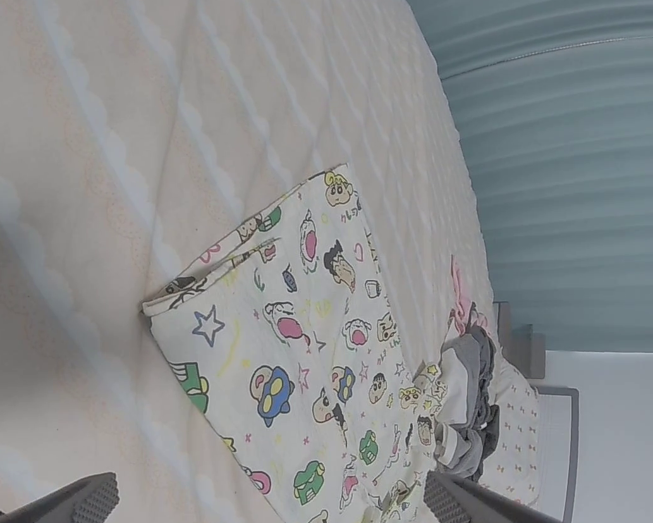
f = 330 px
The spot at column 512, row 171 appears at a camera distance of 1.446 metres.
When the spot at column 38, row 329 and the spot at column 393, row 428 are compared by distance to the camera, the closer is the spot at column 38, row 329.
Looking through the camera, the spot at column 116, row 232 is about 0.176 metres away.
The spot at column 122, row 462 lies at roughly 0.149 metres from the camera.
